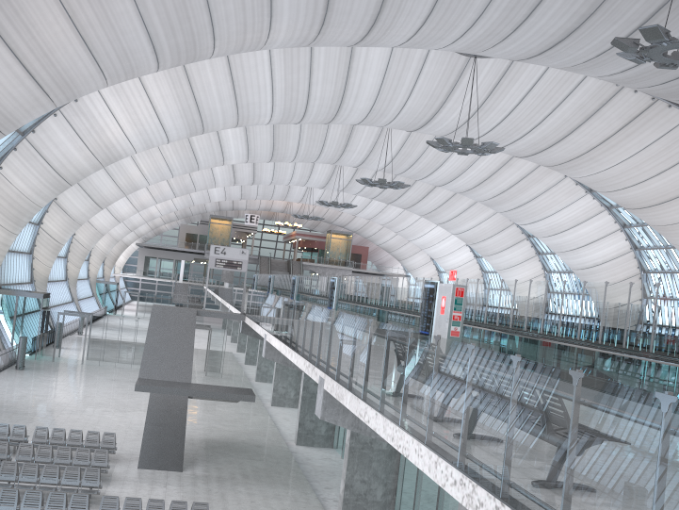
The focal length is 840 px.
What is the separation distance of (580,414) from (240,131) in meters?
59.2

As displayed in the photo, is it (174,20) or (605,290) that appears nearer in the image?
(605,290)

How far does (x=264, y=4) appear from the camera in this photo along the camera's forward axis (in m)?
28.7

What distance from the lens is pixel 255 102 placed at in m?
46.7

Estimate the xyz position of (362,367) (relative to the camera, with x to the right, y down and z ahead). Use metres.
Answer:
(0.30, 1.49, 11.08)

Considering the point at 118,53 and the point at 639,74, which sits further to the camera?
the point at 639,74

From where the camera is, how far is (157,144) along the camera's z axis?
161 ft

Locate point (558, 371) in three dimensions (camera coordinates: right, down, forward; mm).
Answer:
(1421, 758, 5434)

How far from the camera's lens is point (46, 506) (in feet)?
62.8

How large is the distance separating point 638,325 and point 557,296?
12.1ft

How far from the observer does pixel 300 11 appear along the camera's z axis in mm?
29712

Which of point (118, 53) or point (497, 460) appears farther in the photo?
point (118, 53)

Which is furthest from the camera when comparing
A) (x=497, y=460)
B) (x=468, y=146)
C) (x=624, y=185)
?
(x=624, y=185)

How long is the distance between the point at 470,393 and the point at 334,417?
7.08 meters

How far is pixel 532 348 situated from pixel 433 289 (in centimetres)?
373

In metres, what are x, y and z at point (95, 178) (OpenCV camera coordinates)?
(-18.20, -5.69, 62.01)

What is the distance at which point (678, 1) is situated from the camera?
29650mm

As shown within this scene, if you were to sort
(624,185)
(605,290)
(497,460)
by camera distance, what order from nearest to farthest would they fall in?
(497,460), (605,290), (624,185)

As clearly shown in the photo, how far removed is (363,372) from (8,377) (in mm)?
35825

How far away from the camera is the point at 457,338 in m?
18.7

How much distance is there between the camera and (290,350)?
18302 mm

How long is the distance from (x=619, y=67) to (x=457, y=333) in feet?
68.6

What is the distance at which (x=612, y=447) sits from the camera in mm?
4674
